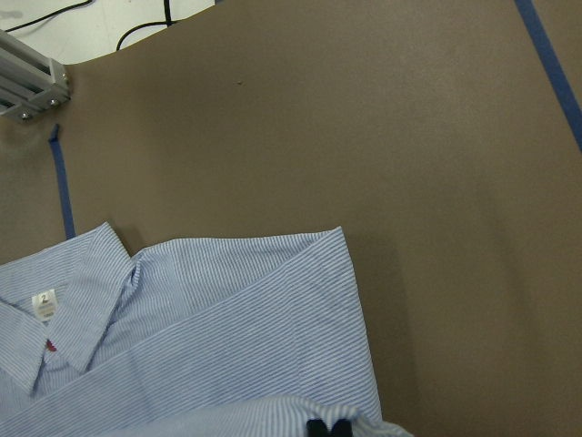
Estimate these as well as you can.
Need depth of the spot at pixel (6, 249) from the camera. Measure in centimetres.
roughly 38.3 cm
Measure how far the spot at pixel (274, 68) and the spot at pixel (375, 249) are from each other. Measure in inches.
roughly 6.5 in
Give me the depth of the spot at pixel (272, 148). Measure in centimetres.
roughly 33.0 cm
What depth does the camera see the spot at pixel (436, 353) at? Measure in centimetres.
roughly 27.7 cm
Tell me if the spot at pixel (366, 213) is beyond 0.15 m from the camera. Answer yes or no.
yes
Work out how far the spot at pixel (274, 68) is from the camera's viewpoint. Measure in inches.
roughly 13.4 in
